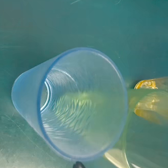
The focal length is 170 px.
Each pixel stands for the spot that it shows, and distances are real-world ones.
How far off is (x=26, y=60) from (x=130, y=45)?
0.211m

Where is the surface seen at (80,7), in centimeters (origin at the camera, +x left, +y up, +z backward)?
(0.9, 12.3, -30.1)

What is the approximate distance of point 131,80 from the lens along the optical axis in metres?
0.369

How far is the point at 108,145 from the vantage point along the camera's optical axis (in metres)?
0.153

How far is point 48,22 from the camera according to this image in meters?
0.267

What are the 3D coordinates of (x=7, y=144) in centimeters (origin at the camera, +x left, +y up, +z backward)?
(11.0, -8.2, -23.3)

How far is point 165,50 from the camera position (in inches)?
16.61

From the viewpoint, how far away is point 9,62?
0.762 feet

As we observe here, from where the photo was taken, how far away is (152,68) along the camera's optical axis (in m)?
0.400

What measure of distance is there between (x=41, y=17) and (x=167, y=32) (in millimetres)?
286

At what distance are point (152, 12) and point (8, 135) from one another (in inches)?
14.12

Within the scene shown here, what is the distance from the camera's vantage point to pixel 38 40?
25.8 centimetres

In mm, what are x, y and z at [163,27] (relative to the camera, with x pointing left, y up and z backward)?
(-158, 113, -420)

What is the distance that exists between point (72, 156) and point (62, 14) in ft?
0.711

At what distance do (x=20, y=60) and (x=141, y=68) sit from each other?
243 mm

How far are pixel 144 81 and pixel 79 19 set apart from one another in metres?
0.173

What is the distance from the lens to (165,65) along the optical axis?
42.1cm

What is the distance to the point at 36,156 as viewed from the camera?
259mm
